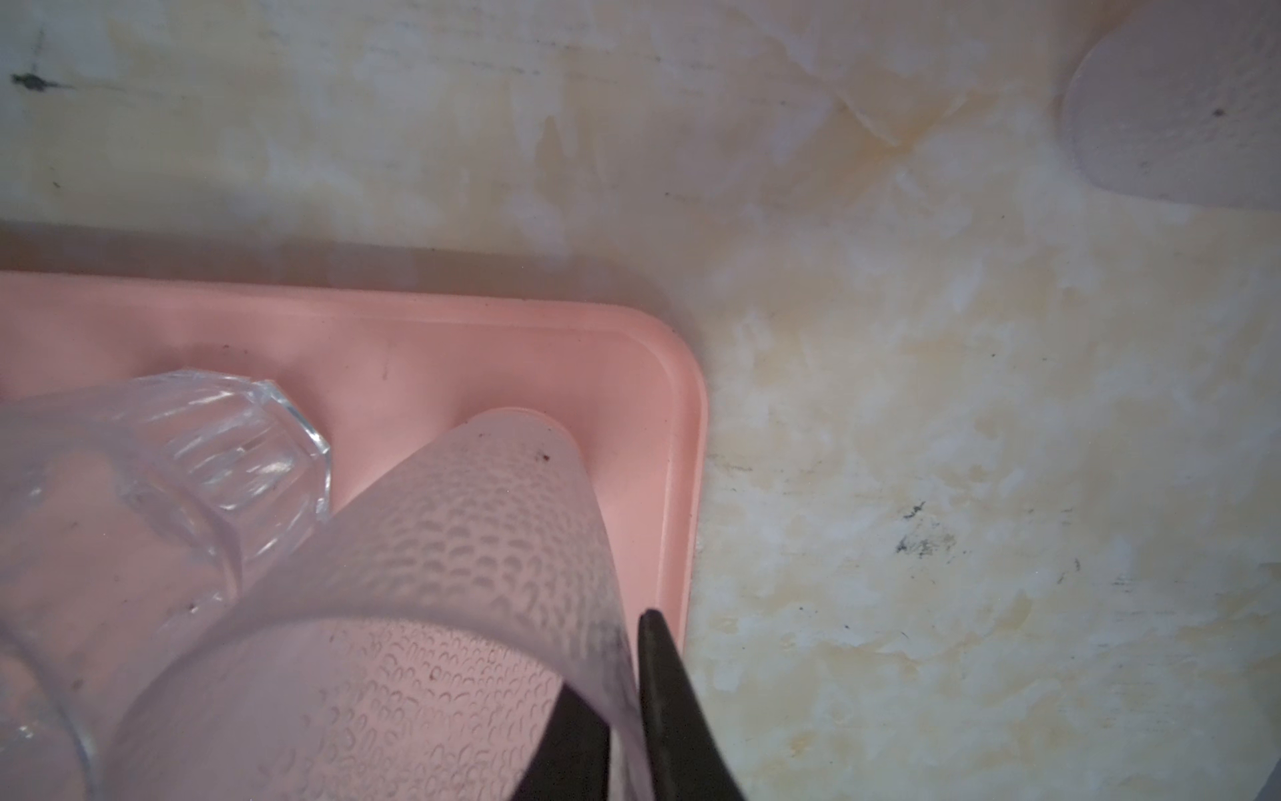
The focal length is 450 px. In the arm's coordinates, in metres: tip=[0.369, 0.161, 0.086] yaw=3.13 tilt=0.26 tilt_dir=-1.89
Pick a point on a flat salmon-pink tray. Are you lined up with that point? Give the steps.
Flat salmon-pink tray: at (485, 345)
Going straight down, the gripper lands at: (602, 481)
Gap right in the picture ≈ -0.038 m
Gap up in the picture ≈ 0.049 m
Picture right, in the arm's axes = (cos(yaw), sin(yaw)) = (cos(3.13), sin(3.13)) = (-1.000, 0.012)
Picture up, in the arm's axes = (-sin(yaw), cos(yaw)) = (-0.012, -1.000)
Move = gap right · picture right + gap up · picture up = -0.038 · (-1.000, 0.012) + 0.049 · (-0.012, -1.000) = (0.037, -0.049) m
Goal = tip + move = (0.369, 0.161) + (0.037, -0.049) = (0.406, 0.112) m
Distance to move = √(0.037² + (-0.049)²) = 0.061 m
Lined up (within 0.02 m)? 0.061 ≥ 0.02, so no
